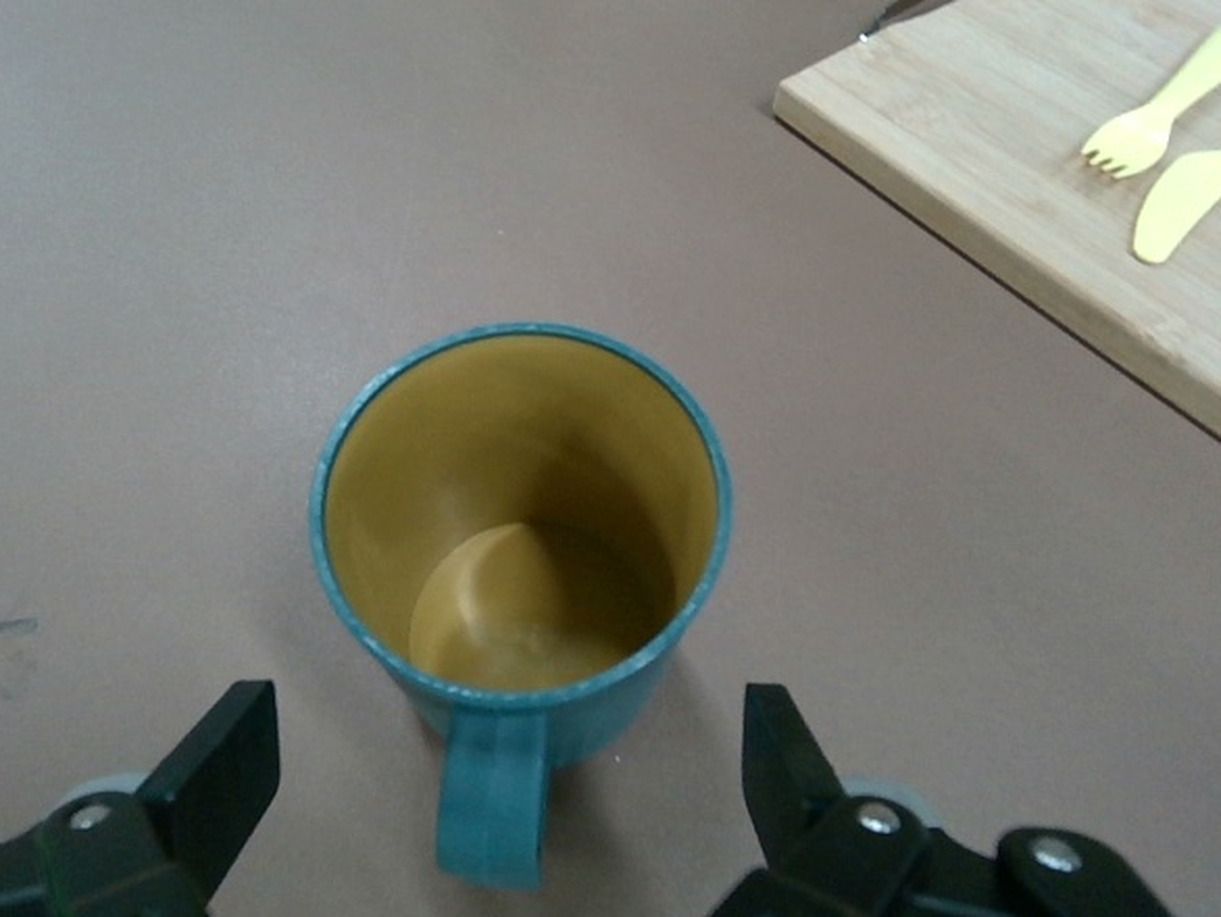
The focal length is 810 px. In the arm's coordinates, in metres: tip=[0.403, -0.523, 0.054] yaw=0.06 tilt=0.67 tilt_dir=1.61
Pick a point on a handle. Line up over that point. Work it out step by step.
Handle: at (496, 770)
Spot straight below the gripper: (510, 731)
Error right in the image ≈ -0.001 m
Error up in the image ≈ -0.012 m
Image right, in the arm's axes = (cos(yaw), sin(yaw)) = (cos(0.06), sin(0.06)) = (0.998, 0.060)
Image up, in the arm's axes = (-sin(yaw), cos(yaw)) = (-0.060, 0.998)
Move = error right * image right + error up * image up = -0.001 * (0.998, 0.060) + (-0.012) * (-0.060, 0.998) = (0.000, -0.012) m
Goal = tip + move = (0.403, -0.523) + (0.000, -0.012) = (0.403, -0.535) m
Length of the move = sqrt(0.000^2 + (-0.012)^2) = 0.012 m
Lined up before the move (within 0.02 m)? 0.012 < 0.02, so yes
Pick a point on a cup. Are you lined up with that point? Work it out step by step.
Cup: at (519, 501)
Spot straight below the gripper: (510, 731)
Error right in the image ≈ 0.000 m
Error up in the image ≈ 0.075 m
Image right, in the arm's axes = (cos(yaw), sin(yaw)) = (cos(0.06), sin(0.06)) = (0.998, 0.060)
Image up, in the arm's axes = (-sin(yaw), cos(yaw)) = (-0.060, 0.998)
Move = error right * image right + error up * image up = 0.000 * (0.998, 0.060) + 0.075 * (-0.060, 0.998) = (-0.004, 0.075) m
Goal = tip + move = (0.403, -0.523) + (-0.004, 0.075) = (0.399, -0.448) m
Length of the move = sqrt((-0.004)^2 + 0.075^2) = 0.075 m
Lined up (within 0.02 m)? 0.075 >= 0.02, so no
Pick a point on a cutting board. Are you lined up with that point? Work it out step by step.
Cutting board: at (963, 109)
Spot straight below the gripper: (510, 731)
Error right in the image ≈ 0.191 m
Error up in the image ≈ 0.270 m
Image right, in the arm's axes = (cos(yaw), sin(yaw)) = (cos(0.06), sin(0.06)) = (0.998, 0.060)
Image up, in the arm's axes = (-sin(yaw), cos(yaw)) = (-0.060, 0.998)
Move = error right * image right + error up * image up = 0.191 * (0.998, 0.060) + 0.270 * (-0.060, 0.998) = (0.174, 0.281) m
Goal = tip + move = (0.403, -0.523) + (0.174, 0.281) = (0.577, -0.242) m
Length of the move = sqrt(0.174^2 + 0.281^2) = 0.331 m
Lined up (within 0.02 m)? 0.331 >= 0.02, so no
